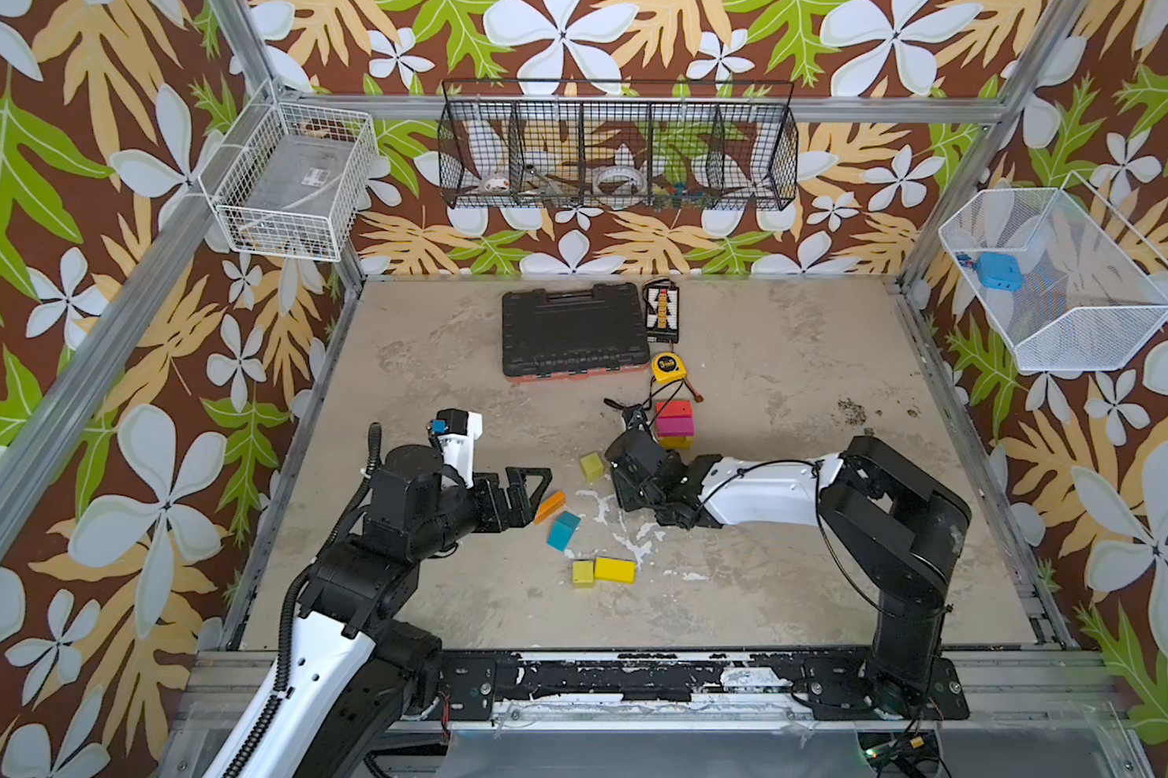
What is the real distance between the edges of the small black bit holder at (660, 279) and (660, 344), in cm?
14.9
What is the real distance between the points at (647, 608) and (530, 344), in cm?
47.9
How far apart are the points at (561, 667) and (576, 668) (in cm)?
2.0
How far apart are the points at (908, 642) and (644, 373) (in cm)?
58.7
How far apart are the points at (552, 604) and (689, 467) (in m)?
0.307
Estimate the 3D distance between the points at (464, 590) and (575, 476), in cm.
23.5
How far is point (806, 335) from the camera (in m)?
1.140
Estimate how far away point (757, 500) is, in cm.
59.3
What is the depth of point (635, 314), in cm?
111.2
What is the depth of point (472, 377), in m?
1.076
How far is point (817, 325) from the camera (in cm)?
116.1
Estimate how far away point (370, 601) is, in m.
0.508
